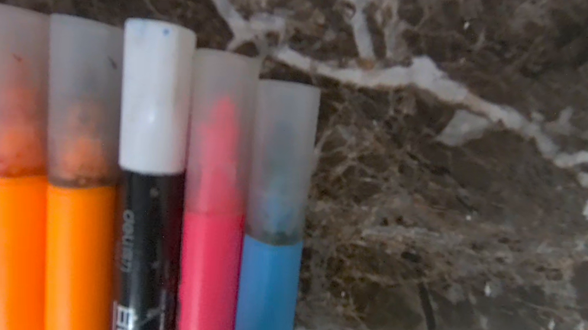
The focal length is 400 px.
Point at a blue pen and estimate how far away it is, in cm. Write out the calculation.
Pixel: (286, 102)
Edges: (237, 309), (293, 314)
Apparent span = sqrt((293 - 237)^2 + (314 - 309)^2) = 56 px
True span ≈ 1.4 cm
Distance from the camera = focal length * true span / apparent span = 400 * 1.4 / 56 = 10.0 cm
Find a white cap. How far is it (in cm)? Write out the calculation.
Pixel: (156, 43)
Edges: (122, 94), (190, 100)
Apparent span = sqrt((190 - 122)^2 + (100 - 94)^2) = 68 px
True span ≈ 1.6 cm
Distance from the camera = focal length * true span / apparent span = 400 * 1.6 / 68 = 9.4 cm
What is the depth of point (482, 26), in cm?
10.1
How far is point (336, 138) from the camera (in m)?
0.105
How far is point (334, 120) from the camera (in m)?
0.104
